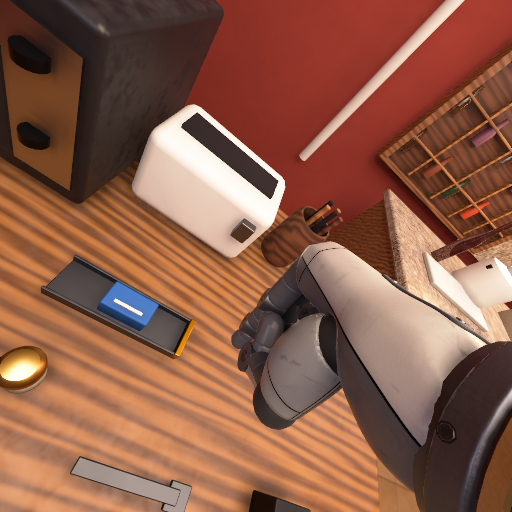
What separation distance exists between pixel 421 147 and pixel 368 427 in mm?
2168

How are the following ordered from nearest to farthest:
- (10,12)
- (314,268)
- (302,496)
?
(314,268) → (10,12) → (302,496)

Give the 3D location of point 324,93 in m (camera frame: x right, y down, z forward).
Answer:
(0.474, -1.124, 1.748)

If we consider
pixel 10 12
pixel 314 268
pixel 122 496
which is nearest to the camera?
pixel 314 268

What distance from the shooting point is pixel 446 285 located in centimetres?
134.2

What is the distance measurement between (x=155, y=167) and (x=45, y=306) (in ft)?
1.145

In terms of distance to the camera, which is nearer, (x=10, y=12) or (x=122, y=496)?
(x=10, y=12)

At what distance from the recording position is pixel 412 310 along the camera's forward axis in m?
0.077

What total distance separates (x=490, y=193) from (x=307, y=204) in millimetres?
1336

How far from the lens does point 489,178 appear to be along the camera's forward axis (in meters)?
1.779

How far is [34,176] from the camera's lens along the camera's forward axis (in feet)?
1.744

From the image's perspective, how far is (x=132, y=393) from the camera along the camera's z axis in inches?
18.66

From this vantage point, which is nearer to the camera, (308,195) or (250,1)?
(250,1)

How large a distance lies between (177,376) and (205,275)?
10.03 inches

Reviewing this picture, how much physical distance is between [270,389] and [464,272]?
1.891 meters

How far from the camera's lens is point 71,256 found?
0.519 m

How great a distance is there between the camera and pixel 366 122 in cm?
180.7

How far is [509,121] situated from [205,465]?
7.527 ft

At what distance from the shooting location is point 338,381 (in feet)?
0.300

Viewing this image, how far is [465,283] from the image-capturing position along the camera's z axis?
1491 mm

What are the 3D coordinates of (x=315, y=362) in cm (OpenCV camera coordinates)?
(2.1, 3.8, 9.1)

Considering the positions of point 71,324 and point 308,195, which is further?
point 308,195

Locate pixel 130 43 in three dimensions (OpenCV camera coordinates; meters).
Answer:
(-0.183, -0.309, 0.368)
